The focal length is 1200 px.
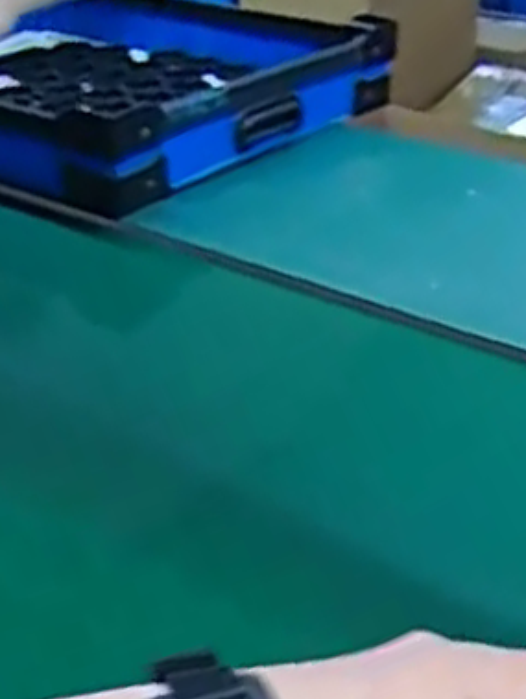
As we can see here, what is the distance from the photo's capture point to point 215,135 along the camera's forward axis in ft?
3.869

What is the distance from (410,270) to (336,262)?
0.067 m

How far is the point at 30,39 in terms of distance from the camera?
63.41 inches

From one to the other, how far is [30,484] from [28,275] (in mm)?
467

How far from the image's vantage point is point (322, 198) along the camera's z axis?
1.146 m

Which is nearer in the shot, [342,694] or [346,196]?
[342,694]

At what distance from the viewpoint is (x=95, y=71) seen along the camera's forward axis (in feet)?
4.938

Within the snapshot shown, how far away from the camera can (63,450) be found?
62.99 inches

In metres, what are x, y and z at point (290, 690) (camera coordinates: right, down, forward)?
(0.008, 0.101, 0.350)

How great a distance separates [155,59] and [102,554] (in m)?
0.690

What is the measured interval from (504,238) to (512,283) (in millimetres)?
77

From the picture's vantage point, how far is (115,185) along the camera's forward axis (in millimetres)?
1106

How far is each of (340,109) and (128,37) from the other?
40.8 cm

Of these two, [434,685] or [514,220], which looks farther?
[514,220]

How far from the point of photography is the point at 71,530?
5.644ft

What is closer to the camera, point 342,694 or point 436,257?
point 342,694

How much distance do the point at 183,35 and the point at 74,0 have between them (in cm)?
15.5

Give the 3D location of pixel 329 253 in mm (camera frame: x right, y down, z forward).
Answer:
(59, -85, 1078)

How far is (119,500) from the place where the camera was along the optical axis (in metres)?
1.641

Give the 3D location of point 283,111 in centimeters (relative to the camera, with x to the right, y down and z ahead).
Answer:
(2.0, -24.0, 123.7)

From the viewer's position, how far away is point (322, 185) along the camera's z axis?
1171 mm
